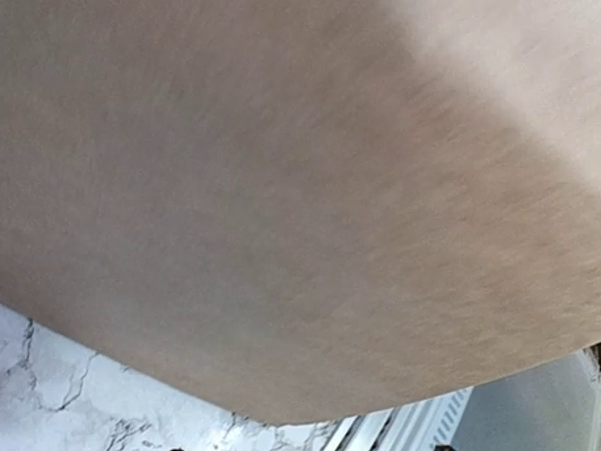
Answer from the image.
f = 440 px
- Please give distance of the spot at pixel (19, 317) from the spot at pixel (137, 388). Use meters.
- 0.084m
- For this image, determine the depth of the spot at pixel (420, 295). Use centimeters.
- 12.6cm
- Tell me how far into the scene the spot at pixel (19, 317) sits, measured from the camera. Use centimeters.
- 22.0cm
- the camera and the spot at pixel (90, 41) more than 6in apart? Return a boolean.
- False
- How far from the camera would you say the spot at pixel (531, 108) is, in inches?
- 2.9in
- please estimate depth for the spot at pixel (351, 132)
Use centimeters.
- 8.6cm
